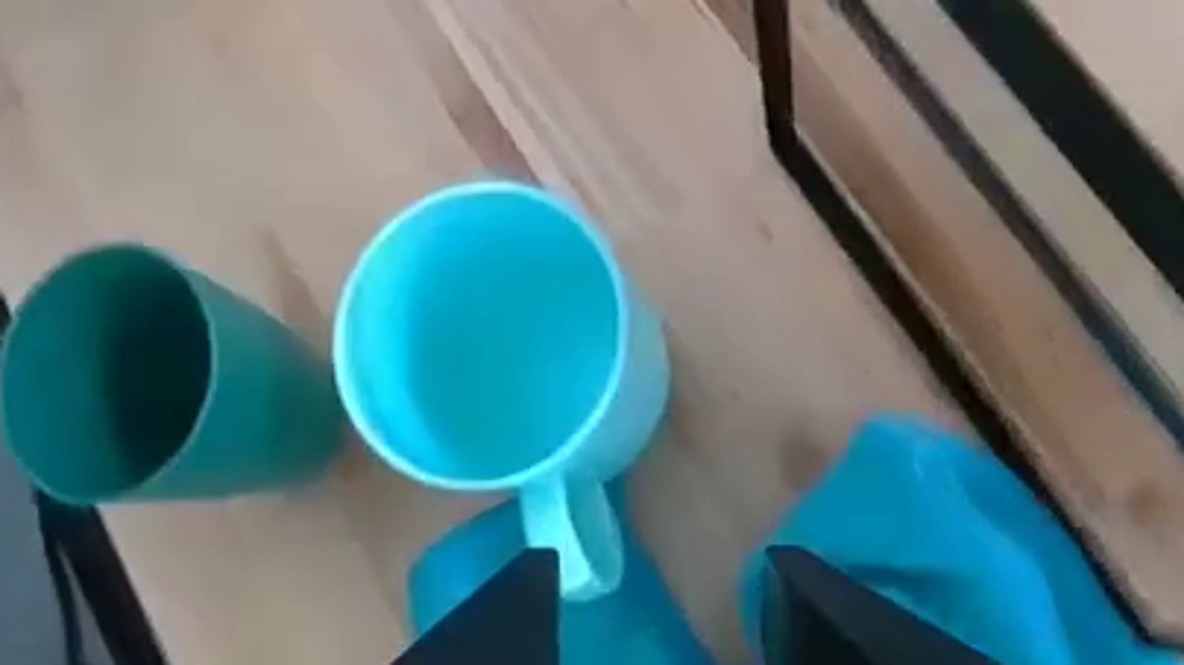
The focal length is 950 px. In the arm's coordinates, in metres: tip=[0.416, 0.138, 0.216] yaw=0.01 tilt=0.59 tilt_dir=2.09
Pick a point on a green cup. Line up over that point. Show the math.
Green cup: at (165, 391)
Where the gripper would land: (827, 575)
Gap right in the image: about -0.226 m
Gap up in the image: about 0.065 m
Image right, in the arm's axes = (cos(yaw), sin(yaw)) = (cos(0.01), sin(0.01)) = (1.000, 0.010)
Image up, in the arm's axes = (-sin(yaw), cos(yaw)) = (-0.010, 1.000)
Move = gap right * image right + gap up * image up = -0.226 * (1.000, 0.010) + 0.065 * (-0.010, 1.000) = (-0.227, 0.063) m
Target = tip + move = (0.416, 0.138) + (-0.227, 0.063) = (0.189, 0.201) m
Distance to move = sqrt((-0.227)^2 + 0.063^2) = 0.236 m
Lined up to begin with (within 0.02 m)? 0.236 >= 0.02, so no
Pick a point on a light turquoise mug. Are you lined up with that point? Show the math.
Light turquoise mug: at (496, 344)
Where the gripper would land: (827, 575)
Gap right in the image: about -0.111 m
Gap up in the image: about 0.082 m
Image right, in the arm's axes = (cos(yaw), sin(yaw)) = (cos(0.01), sin(0.01)) = (1.000, 0.010)
Image up, in the arm's axes = (-sin(yaw), cos(yaw)) = (-0.010, 1.000)
Move = gap right * image right + gap up * image up = -0.111 * (1.000, 0.010) + 0.082 * (-0.010, 1.000) = (-0.112, 0.081) m
Target = tip + move = (0.416, 0.138) + (-0.112, 0.081) = (0.304, 0.219) m
Distance to move = sqrt((-0.112)^2 + 0.081^2) = 0.138 m
Lined up (within 0.02 m)? 0.138 >= 0.02, so no
